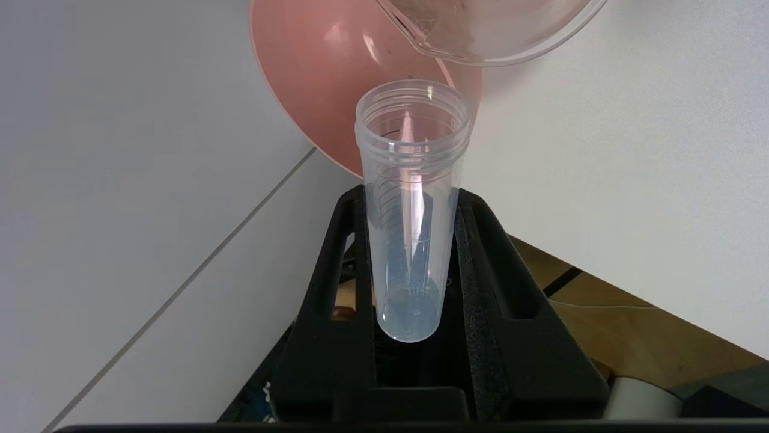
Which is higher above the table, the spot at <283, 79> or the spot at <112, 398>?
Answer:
The spot at <112, 398> is higher.
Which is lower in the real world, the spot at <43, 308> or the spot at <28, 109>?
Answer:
It's the spot at <28, 109>.
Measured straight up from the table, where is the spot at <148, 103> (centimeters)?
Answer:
It's 13.8 cm up.
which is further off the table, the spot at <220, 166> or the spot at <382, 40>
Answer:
The spot at <220, 166> is higher.
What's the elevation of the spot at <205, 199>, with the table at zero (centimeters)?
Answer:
Its height is 14.8 cm.
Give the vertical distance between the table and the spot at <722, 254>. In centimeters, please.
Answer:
It's 0.0 cm up.
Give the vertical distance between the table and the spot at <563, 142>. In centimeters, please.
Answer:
It's 0.0 cm up.
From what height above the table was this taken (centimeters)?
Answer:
It's 21.2 cm up.
